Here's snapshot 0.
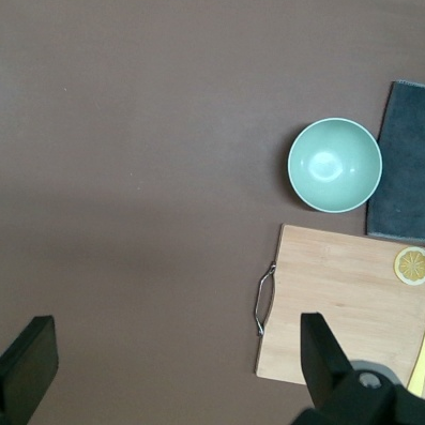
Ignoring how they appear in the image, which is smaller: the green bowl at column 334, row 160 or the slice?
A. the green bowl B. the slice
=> B.
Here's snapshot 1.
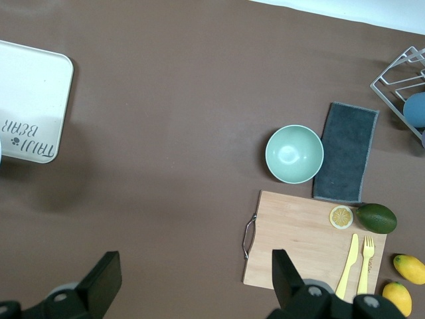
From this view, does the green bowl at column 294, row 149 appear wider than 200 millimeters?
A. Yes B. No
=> B.
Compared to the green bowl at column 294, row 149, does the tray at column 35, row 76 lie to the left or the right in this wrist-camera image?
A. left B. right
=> A.
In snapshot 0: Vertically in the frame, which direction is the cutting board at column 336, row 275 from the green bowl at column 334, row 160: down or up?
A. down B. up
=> A.
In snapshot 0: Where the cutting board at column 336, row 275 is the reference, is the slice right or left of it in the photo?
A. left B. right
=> B.
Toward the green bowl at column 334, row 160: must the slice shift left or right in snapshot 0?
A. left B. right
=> A.
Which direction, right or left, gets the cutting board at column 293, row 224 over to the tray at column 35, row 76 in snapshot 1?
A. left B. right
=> A.
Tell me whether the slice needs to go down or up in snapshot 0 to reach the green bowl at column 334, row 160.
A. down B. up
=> B.
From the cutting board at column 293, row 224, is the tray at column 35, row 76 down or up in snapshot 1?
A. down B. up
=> B.
